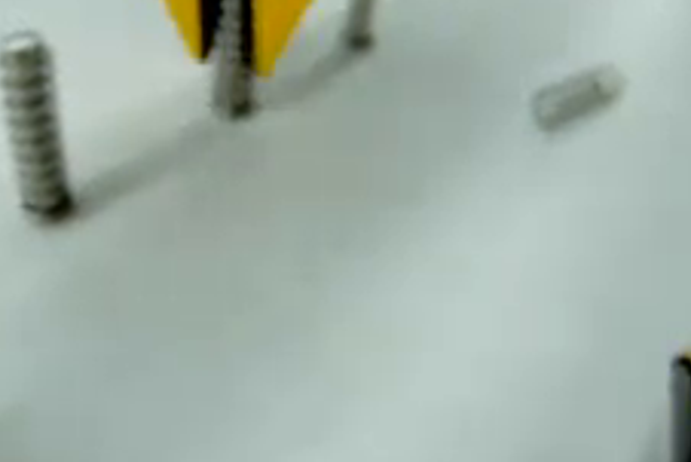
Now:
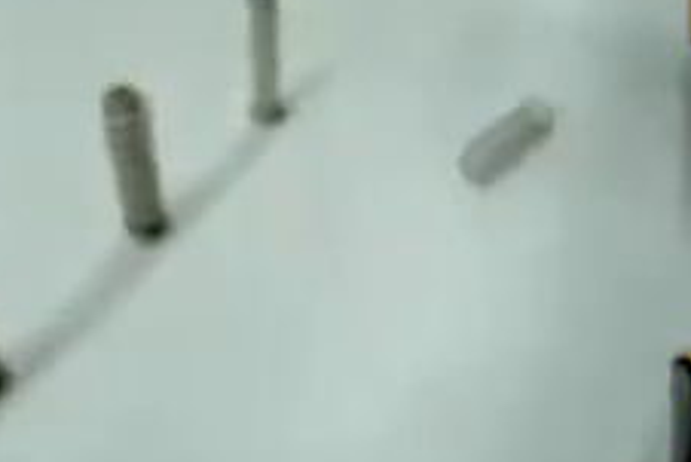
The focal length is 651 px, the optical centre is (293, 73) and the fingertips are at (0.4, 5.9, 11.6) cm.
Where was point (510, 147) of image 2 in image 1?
[580, 102]
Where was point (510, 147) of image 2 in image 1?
[580, 102]
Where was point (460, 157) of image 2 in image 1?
[531, 102]
